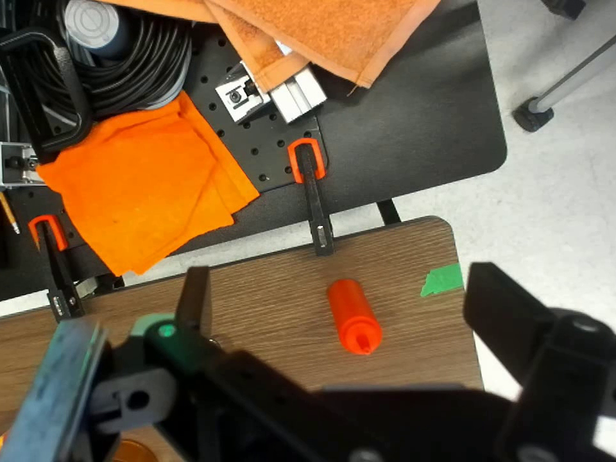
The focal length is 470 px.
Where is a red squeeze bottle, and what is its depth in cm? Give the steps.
Pixel: (357, 325)
Edge pixels: (335, 325), (371, 308)
Apparent size = sqrt((371 - 335)^2 + (325 - 308)^2) = 40 px
True size: about 3.4 cm
Distance = focal length * true size / apparent size = 470 * 3.4 / 40 = 40.0 cm
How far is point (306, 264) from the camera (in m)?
0.469
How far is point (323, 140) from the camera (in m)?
0.436
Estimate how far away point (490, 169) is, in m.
0.430
